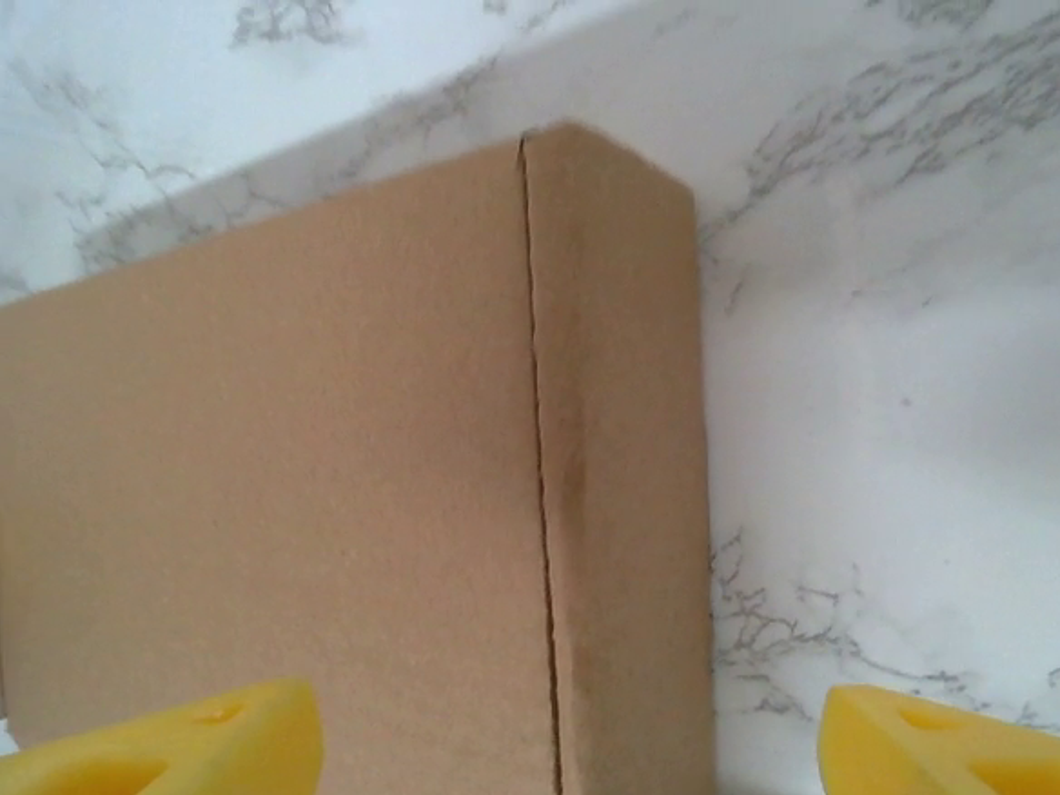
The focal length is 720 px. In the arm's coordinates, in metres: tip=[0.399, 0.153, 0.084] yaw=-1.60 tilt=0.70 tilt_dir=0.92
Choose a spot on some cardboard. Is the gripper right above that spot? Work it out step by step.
Cardboard: at (367, 443)
Where the gripper would land: (762, 601)
Gap right in the picture ~ -0.061 m
Gap up in the picture ~ 0.033 m
Picture right, in the arm's axes = (cos(yaw), sin(yaw)) = (cos(-1.60), sin(-1.60)) = (-0.029, -1.000)
Picture up, in the arm's axes = (-sin(yaw), cos(yaw)) = (1.000, -0.029)
Move = gap right * picture right + gap up * picture up = -0.061 * (-0.029, -1.000) + 0.033 * (1.000, -0.029) = (0.035, 0.060) m
Target = tip + move = (0.399, 0.153) + (0.035, 0.060) = (0.434, 0.213) m
Distance to move = sqrt(0.035**2 + 0.060**2) = 0.069 m
Lined up (within 0.02 m)? 0.069 >= 0.02, so no
